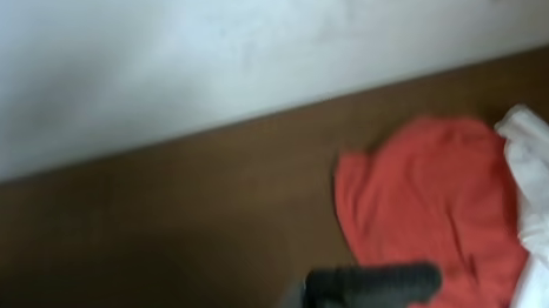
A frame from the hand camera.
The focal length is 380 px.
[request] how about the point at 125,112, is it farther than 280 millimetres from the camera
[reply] yes
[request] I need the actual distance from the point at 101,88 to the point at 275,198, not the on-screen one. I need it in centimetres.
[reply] approximately 26.5 centimetres
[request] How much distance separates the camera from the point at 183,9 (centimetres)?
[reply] approximately 41.7 centimetres
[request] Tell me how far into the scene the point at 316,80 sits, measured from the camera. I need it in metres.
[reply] approximately 0.565 metres
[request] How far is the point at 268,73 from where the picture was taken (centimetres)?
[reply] approximately 53.3 centimetres
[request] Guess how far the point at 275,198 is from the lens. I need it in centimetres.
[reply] approximately 54.8 centimetres
